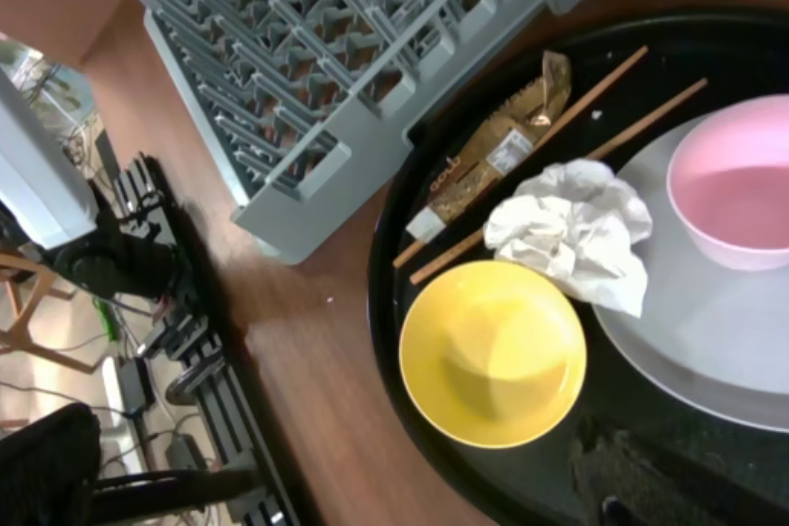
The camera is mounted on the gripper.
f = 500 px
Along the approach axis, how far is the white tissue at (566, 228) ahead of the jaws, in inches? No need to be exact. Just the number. 8
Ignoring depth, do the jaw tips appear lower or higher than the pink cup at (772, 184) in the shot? lower
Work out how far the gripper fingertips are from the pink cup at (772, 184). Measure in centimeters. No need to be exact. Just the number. 32
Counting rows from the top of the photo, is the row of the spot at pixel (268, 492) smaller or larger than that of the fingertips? larger
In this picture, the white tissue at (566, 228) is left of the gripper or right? right
